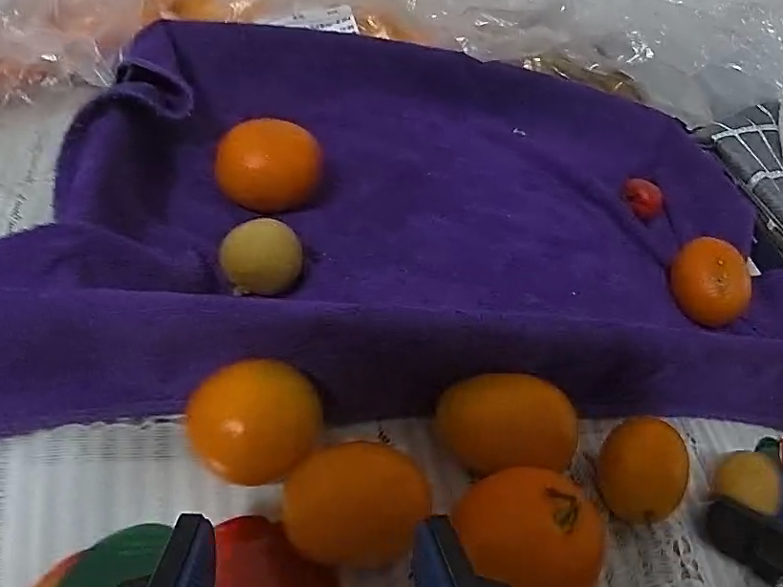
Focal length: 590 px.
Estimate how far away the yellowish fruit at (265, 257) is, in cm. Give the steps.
Real size ≈ 2.7 cm
Opposite edges: (219, 257), (305, 257)
Size in the image = 305 - 219 = 86 px
Depth = focal length * real size / size in the image = 590 * 2.7 / 86 = 18.5 cm
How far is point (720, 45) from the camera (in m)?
0.275
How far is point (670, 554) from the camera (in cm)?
16.2
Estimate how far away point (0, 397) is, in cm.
14.5
